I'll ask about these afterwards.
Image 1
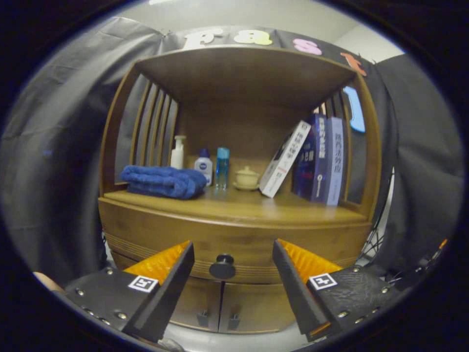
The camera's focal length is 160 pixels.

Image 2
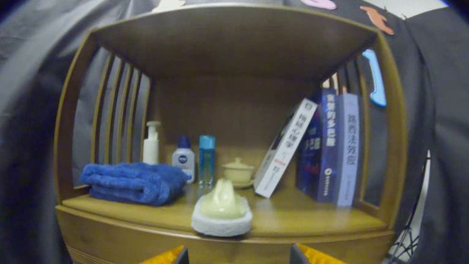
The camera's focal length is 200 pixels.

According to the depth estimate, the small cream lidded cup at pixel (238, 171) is 46 cm from the camera.
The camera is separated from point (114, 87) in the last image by 41 cm.
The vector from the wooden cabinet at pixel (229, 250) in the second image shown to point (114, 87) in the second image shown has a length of 46 cm.
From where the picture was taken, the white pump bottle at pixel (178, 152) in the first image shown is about 52 cm away.
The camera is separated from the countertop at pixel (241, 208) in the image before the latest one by 29 cm.
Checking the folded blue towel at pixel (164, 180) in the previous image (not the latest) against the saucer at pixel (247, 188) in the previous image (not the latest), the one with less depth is the folded blue towel.
